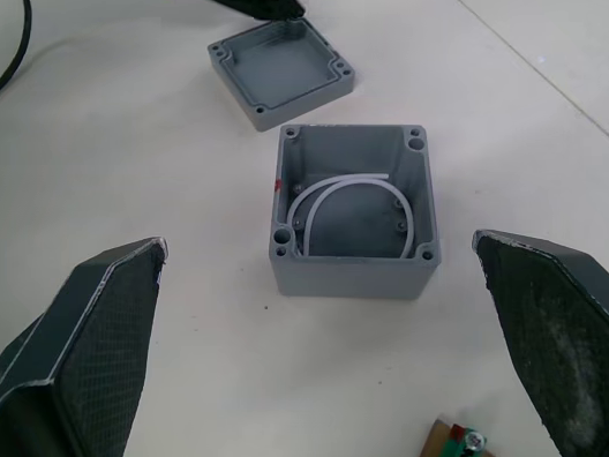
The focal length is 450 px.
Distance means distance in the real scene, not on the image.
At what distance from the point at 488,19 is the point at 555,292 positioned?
290 millimetres

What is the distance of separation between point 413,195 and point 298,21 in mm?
164

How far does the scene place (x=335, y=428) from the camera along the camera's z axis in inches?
7.54

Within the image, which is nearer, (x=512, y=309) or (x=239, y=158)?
(x=512, y=309)

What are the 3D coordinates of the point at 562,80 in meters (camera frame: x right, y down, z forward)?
(0.157, -0.091, 0.273)

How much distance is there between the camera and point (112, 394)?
0.071 metres

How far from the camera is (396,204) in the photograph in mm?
223

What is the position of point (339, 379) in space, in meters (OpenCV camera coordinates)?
(0.016, 0.067, 0.202)

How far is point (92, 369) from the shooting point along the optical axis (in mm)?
65

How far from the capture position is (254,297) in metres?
0.222

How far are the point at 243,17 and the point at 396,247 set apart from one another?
0.211 m

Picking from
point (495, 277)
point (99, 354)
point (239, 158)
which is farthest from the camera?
point (239, 158)

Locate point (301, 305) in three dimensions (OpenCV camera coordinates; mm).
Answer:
(-1, 37, 221)

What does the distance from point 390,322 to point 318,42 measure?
0.186 m

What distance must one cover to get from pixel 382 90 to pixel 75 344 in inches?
9.98

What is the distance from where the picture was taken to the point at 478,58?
0.287m

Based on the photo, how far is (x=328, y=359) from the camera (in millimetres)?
207

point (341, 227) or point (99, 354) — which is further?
point (341, 227)

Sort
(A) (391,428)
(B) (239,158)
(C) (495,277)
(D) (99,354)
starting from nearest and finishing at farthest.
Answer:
(D) (99,354) < (C) (495,277) < (A) (391,428) < (B) (239,158)

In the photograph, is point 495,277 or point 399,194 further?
point 399,194

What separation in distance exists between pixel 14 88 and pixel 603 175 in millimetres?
372

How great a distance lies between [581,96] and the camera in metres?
0.266

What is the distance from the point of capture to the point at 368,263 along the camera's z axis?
0.590ft
